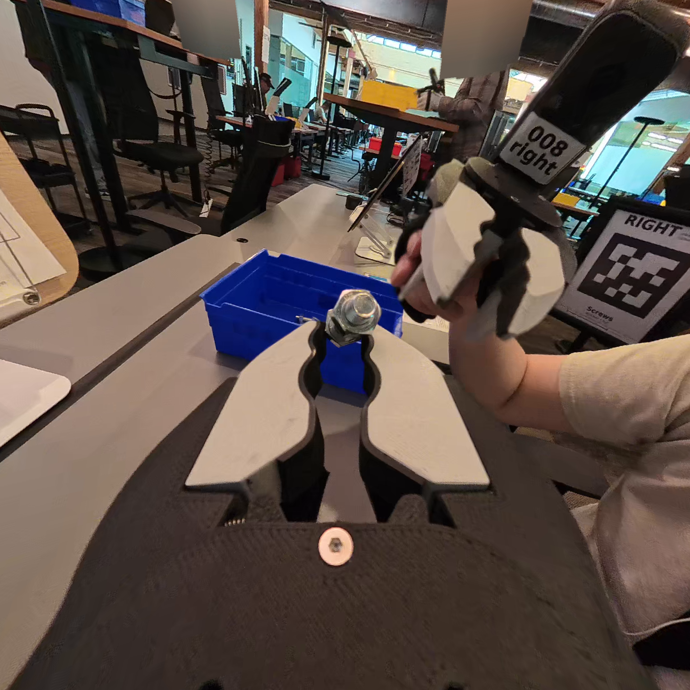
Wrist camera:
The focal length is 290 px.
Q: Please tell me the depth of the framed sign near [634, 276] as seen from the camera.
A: Roughly 26.2 inches.
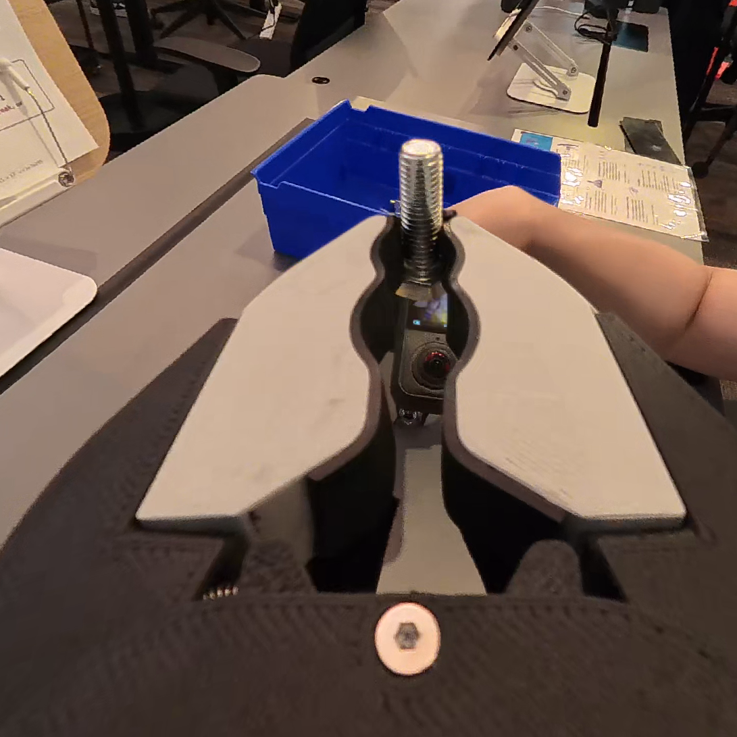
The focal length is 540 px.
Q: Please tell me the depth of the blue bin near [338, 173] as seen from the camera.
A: Roughly 26.9 inches.
